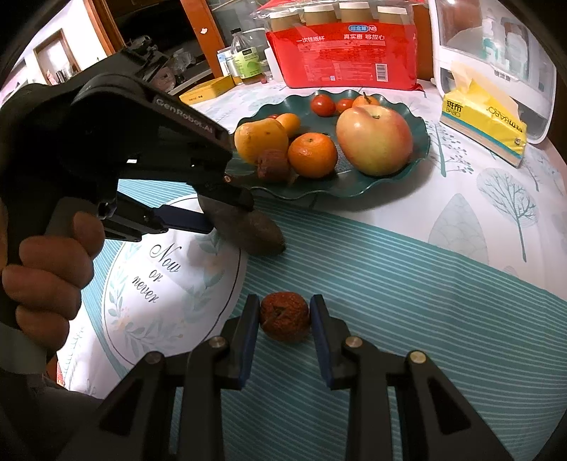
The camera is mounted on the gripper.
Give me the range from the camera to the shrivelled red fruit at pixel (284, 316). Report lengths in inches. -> 4.4 in
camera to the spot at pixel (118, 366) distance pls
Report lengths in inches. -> 5.5 in
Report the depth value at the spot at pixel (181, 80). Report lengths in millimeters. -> 1132 mm
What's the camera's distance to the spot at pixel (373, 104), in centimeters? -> 20.5 cm
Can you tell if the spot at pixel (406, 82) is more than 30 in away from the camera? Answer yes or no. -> no
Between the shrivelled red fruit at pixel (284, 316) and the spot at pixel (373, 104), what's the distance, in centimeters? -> 25.0 cm
